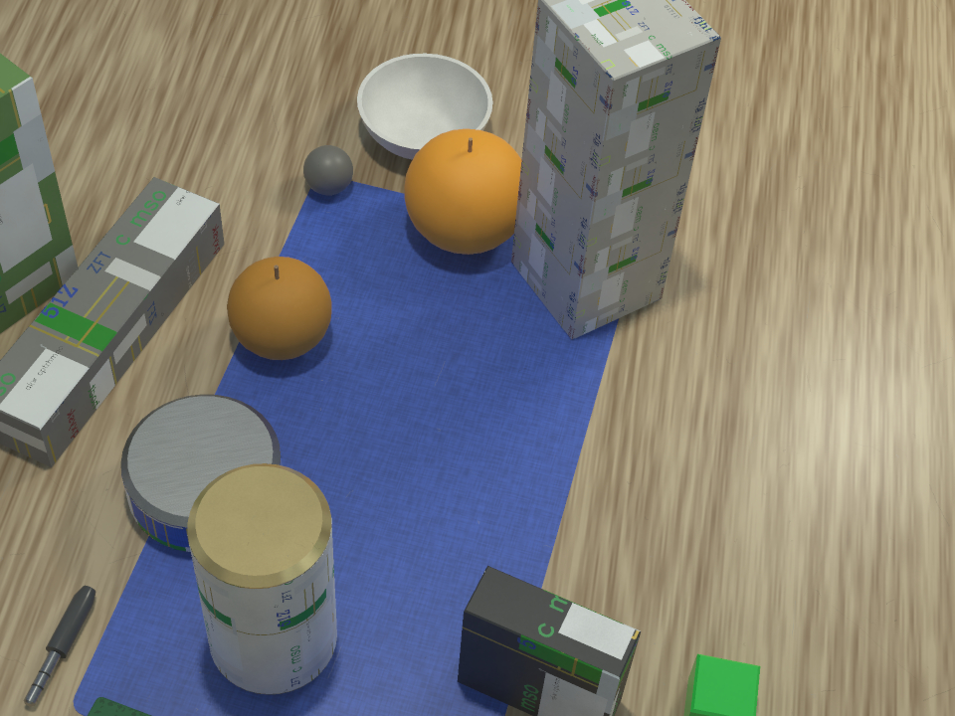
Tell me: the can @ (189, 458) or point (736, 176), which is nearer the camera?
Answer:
That would be the can @ (189, 458).
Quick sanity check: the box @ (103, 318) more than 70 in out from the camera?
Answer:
no
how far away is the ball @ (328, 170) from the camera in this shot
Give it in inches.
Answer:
Approximately 38.9 in.
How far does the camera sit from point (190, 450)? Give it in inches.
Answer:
33.6 in from the camera.
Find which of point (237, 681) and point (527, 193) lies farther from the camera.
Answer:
Probably point (527, 193).
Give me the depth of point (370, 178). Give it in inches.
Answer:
40.3 in, roughly.
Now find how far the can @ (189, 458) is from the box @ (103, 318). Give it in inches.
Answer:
Somewhere around 4.2 in.
